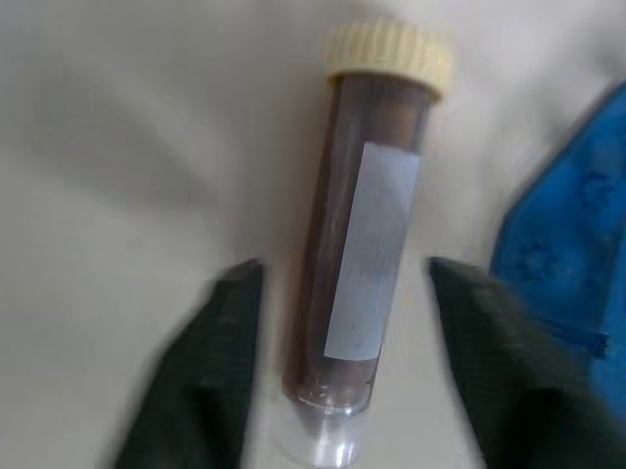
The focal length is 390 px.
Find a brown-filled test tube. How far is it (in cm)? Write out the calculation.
Position in the image: (387, 67)
Opposite edges: (341, 413), (393, 23)
Span in pixels = sqrt((393 - 341)^2 + (413 - 23)^2) = 393 px
Physical span: about 10.9 cm
Depth = focal length * physical span / span in pixels = 390 * 10.9 / 393 = 10.8 cm
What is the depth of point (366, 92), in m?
0.101
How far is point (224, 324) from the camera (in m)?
0.075
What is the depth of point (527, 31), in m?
0.142
